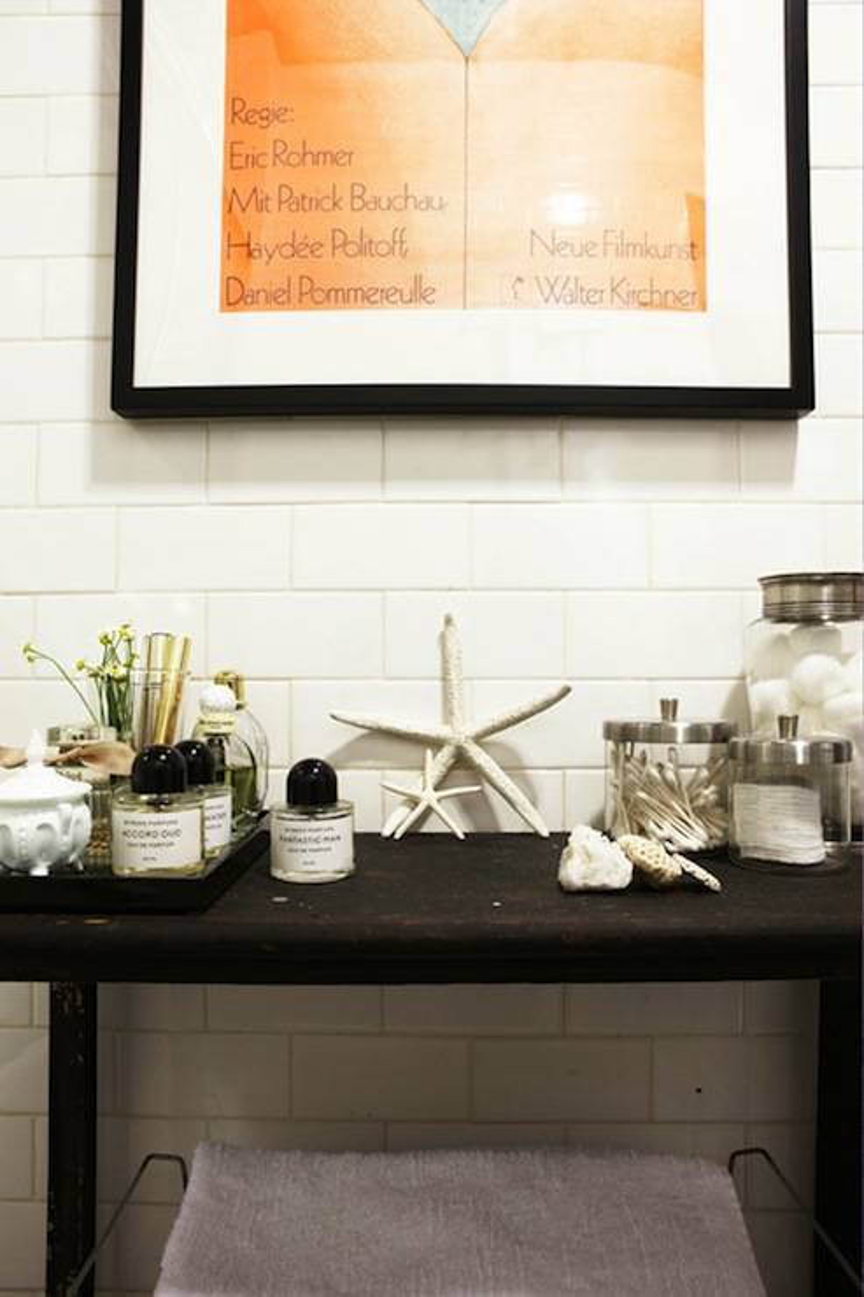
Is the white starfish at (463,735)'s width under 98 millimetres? No.
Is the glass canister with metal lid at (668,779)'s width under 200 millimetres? Yes.
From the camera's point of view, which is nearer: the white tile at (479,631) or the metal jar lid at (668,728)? The metal jar lid.
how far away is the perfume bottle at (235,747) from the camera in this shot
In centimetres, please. 85.0 centimetres.
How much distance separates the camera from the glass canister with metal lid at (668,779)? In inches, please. 32.5 inches.
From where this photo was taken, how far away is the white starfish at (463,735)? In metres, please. 0.879 metres.
